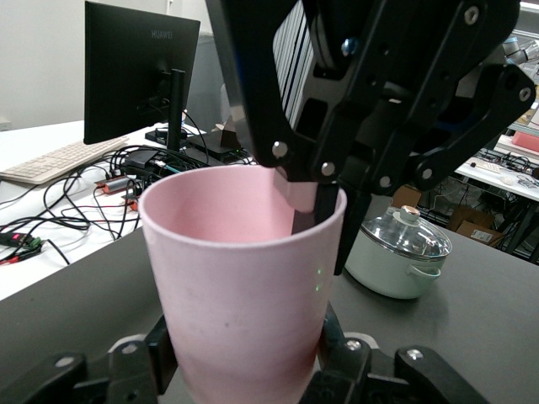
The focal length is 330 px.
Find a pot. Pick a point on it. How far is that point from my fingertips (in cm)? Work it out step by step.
Where the fingertips would meet: at (251, 328), depth ≈ 16.4 cm
Pot: at (399, 252), depth ≈ 70.3 cm
Ahead = object depth - fingertip depth = 70.3 - 16.4 = 53.9 cm
Right of the fingertips ≈ 28.5 cm
Down from the fingertips ≈ 3.8 cm
Total distance = √(ahead² + right² + down²) = √(53.9² + 28.5² + 3.8²) = 61.1 cm
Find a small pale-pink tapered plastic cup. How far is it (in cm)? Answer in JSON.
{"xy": [244, 285], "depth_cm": 8.1}
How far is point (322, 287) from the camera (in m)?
0.100
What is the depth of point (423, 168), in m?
0.142
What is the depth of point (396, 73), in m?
0.116
